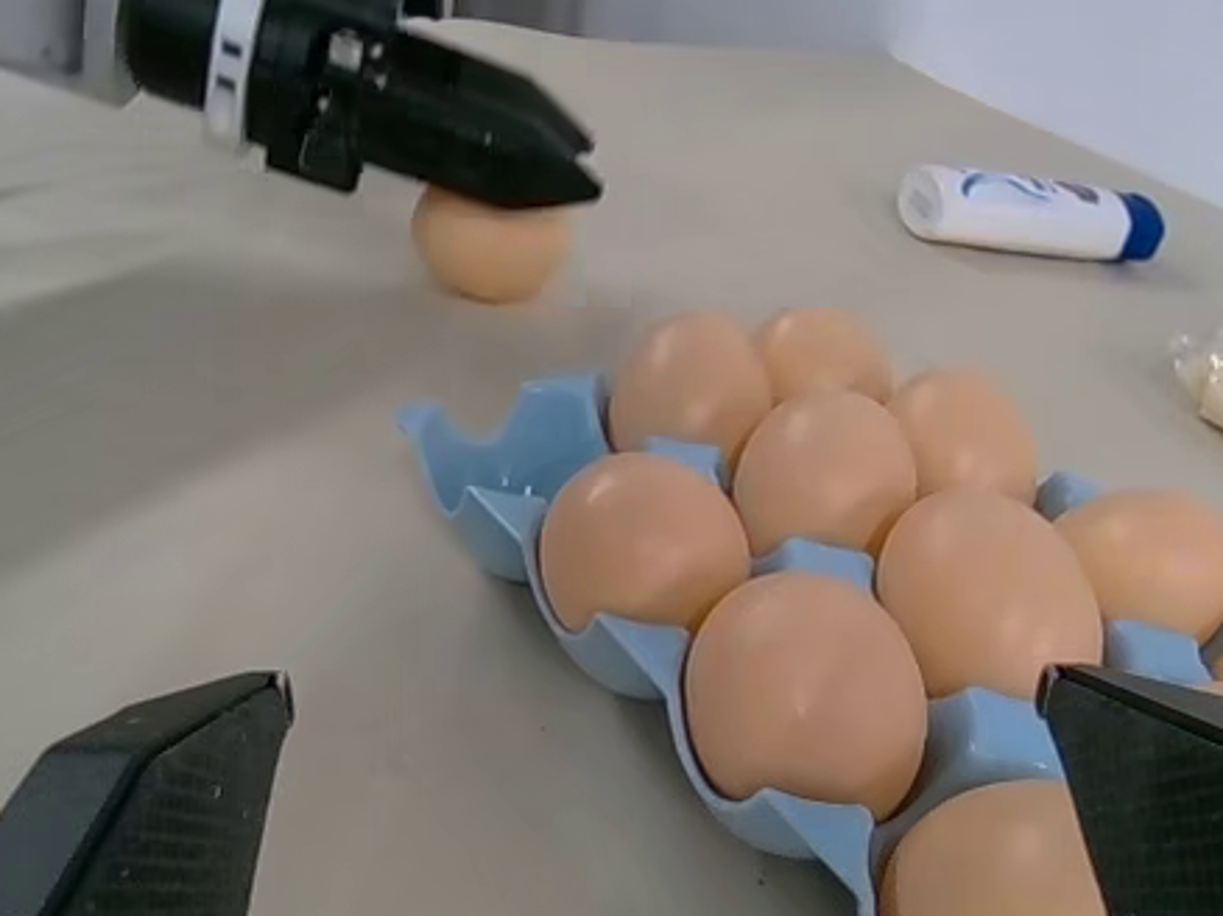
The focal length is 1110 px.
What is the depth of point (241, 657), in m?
0.23
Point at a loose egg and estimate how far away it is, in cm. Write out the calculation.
Location: (487, 238)
Endpoints: (412, 238), (561, 262)
Span in the image = sqrt((561 - 412)^2 + (262 - 238)^2) = 151 px
Physical span: about 4.9 cm
Depth = focal length * physical span / span in the image = 1110 * 4.9 / 151 = 36.0 cm
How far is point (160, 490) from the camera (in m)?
0.27
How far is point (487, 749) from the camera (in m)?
0.22
